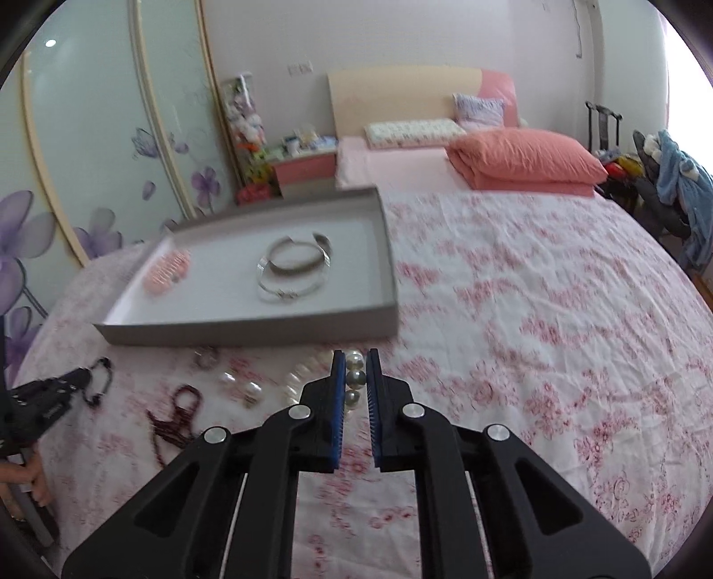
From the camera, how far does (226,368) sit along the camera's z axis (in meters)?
0.190

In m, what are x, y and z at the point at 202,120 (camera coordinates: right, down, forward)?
(-1.080, -1.190, 1.441)

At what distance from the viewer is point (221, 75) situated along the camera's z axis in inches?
57.93

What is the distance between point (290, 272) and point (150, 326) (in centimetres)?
14.3

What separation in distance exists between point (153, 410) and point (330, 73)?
85.07 inches

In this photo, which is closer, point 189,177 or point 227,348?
point 227,348

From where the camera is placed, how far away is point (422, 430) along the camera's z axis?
0.216 feet

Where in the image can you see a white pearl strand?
[312,373]

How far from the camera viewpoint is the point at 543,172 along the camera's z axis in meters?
0.848

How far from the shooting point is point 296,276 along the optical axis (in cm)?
26.1

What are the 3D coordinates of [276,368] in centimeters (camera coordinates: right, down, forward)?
(-5.7, 5.7, 18.7)

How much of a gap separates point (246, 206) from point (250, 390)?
0.857 feet

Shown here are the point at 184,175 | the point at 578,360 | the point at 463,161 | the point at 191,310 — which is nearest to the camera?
the point at 578,360

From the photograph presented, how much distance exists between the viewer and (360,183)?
1.204 meters

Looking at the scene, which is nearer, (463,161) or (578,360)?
(578,360)

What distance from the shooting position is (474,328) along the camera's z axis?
19.1cm

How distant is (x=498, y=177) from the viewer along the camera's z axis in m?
0.914

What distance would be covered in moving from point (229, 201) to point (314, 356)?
2099 millimetres
